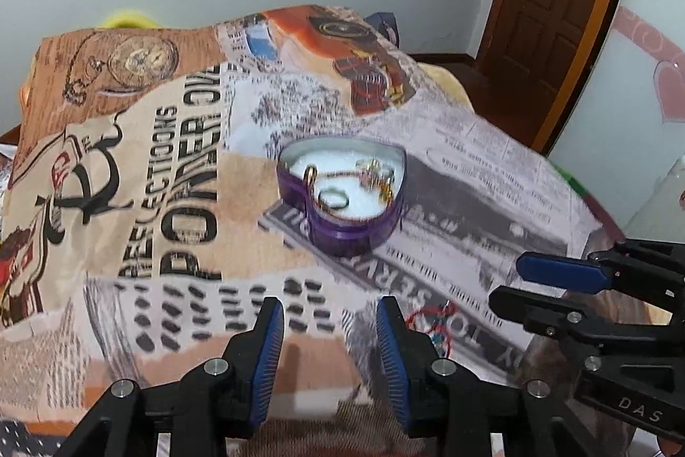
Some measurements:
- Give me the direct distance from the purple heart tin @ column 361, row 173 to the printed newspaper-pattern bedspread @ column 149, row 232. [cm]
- about 16.2 centimeters
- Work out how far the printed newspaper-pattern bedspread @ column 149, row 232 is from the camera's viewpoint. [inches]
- about 7.8 inches
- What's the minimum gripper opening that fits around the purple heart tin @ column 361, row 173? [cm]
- about 9.3 centimeters
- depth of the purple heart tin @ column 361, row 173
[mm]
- about 243 millimeters
